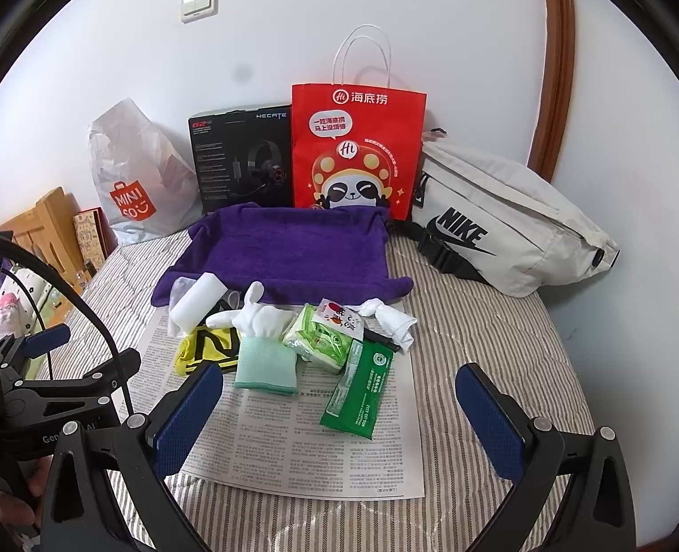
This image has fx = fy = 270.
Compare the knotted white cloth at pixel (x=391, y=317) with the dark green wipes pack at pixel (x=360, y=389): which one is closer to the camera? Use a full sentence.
Out of the knotted white cloth at pixel (x=391, y=317) and the dark green wipes pack at pixel (x=360, y=389), closest to the camera is the dark green wipes pack.

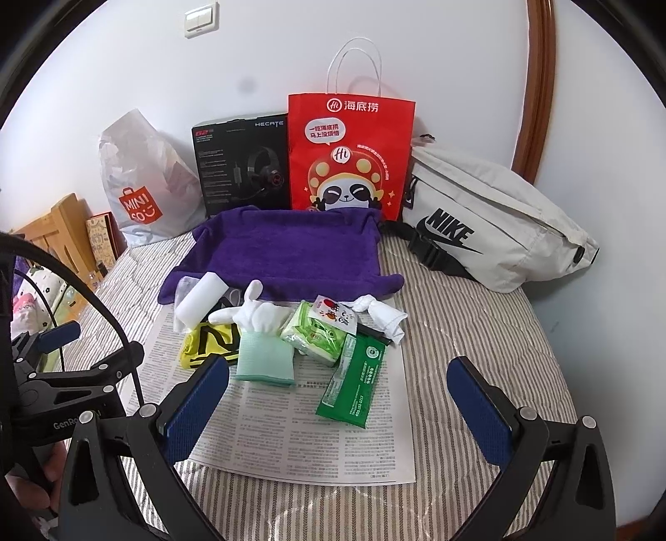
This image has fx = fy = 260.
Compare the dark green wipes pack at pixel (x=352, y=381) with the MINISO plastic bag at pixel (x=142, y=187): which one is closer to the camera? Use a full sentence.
Out of the dark green wipes pack at pixel (x=352, y=381) and the MINISO plastic bag at pixel (x=142, y=187), closest to the camera is the dark green wipes pack.

